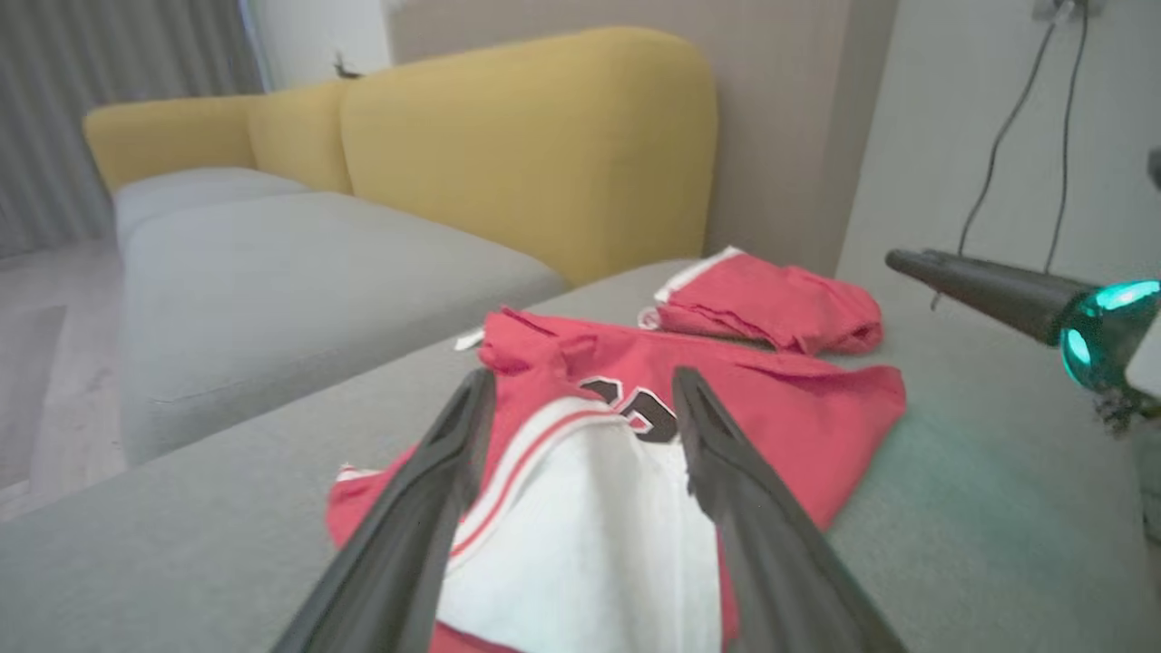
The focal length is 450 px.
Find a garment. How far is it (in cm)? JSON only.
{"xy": [736, 297], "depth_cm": 39.8}
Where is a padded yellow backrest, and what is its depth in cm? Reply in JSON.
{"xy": [533, 141], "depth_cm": 74.9}
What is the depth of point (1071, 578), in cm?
20.7
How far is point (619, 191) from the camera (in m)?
0.697
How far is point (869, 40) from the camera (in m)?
0.709
